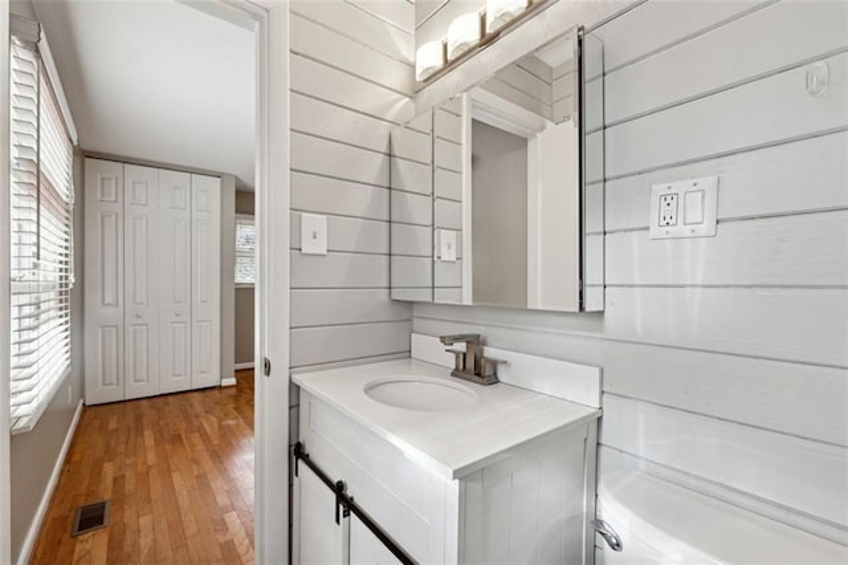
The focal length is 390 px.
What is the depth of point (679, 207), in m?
0.84
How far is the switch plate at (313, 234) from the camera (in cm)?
134.7
